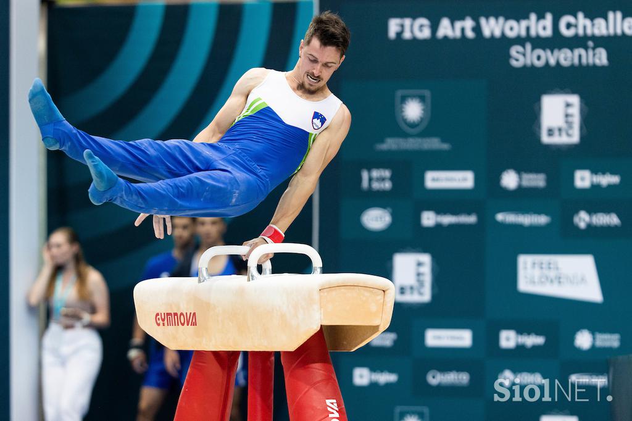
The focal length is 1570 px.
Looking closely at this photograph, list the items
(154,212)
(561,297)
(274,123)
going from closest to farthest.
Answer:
(154,212) < (274,123) < (561,297)

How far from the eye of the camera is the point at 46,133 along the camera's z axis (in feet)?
18.8

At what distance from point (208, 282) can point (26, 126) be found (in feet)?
24.3

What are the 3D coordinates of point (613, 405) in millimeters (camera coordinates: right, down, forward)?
(1687, 1103, 8922)

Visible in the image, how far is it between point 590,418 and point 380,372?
5.47ft

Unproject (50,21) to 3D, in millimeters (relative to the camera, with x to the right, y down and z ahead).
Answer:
(-2325, -1654, 13812)

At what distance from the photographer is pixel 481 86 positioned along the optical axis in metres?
12.5

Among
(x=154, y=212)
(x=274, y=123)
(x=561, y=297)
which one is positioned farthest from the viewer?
(x=561, y=297)

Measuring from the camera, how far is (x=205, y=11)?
13.5m

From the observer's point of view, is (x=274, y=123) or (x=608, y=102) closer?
(x=274, y=123)

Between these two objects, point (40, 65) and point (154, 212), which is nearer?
point (154, 212)

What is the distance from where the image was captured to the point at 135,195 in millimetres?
5348

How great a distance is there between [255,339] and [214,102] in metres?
7.76

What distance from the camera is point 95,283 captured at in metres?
12.9

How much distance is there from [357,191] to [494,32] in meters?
1.67

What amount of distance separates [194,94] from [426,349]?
3086 millimetres

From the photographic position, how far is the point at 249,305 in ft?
19.5

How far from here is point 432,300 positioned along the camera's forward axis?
12.5 meters

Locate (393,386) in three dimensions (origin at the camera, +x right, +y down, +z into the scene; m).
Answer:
(0.61, 1.39, 12.45)

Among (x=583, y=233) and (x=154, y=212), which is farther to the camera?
(x=583, y=233)

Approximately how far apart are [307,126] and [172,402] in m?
7.14

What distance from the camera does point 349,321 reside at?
228 inches

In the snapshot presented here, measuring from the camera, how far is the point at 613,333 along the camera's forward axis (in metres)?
12.1
